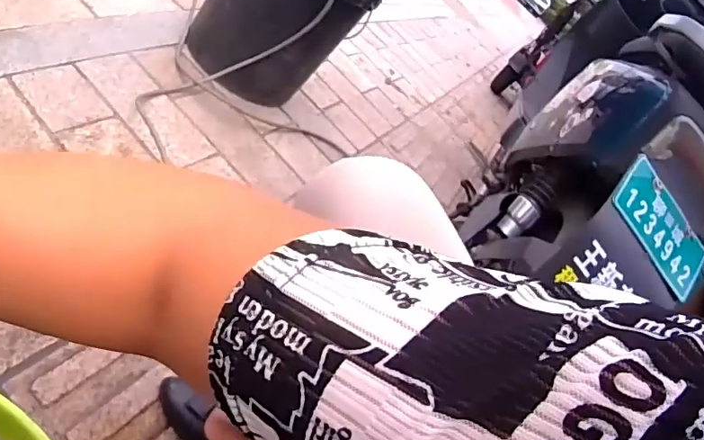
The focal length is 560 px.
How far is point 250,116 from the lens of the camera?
1.228 m

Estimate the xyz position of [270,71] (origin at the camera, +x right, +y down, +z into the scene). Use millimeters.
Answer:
(-179, -338, 1230)

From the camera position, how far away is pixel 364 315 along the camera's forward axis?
15.5 cm

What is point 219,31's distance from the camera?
1.201 metres

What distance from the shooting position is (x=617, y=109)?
0.779 m

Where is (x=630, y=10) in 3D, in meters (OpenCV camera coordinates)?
(0.918, -0.619, 1.497)

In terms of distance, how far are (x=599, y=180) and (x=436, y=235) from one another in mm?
417

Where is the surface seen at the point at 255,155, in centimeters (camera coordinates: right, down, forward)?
(-20.4, -13.8, 116.3)

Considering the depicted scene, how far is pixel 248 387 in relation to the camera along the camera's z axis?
6.52 inches

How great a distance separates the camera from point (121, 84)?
39.64 inches

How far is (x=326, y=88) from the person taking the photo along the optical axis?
1630 millimetres

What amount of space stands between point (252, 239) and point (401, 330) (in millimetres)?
85

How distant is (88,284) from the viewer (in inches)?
7.59

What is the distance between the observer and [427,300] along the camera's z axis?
156 millimetres
